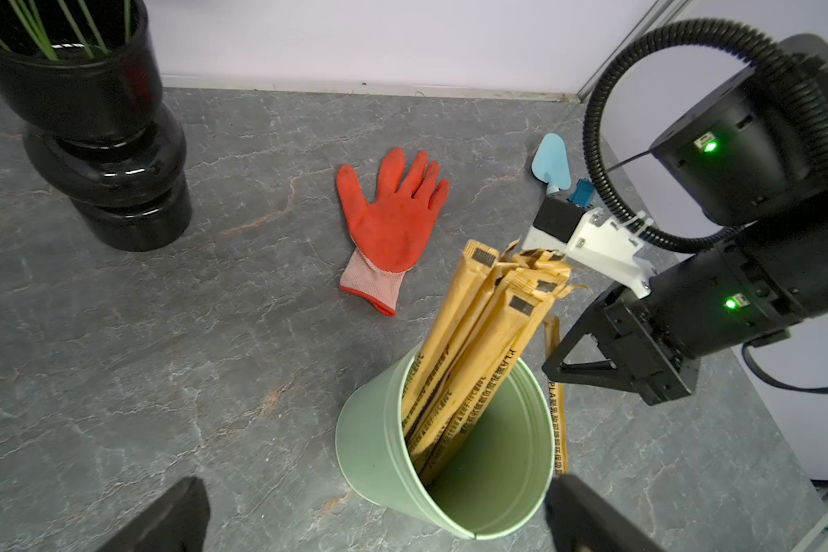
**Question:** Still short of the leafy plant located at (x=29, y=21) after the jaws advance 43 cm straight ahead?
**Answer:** no

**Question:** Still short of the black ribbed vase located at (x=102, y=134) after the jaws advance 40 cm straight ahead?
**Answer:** no

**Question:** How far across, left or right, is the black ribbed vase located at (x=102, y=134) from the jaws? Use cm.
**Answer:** left 16.9

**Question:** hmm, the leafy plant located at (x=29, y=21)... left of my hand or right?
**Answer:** left

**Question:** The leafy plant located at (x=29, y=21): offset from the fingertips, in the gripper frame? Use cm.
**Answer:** left 19.0, up 12.8, forward 17.8

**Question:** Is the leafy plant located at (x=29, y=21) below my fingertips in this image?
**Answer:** no

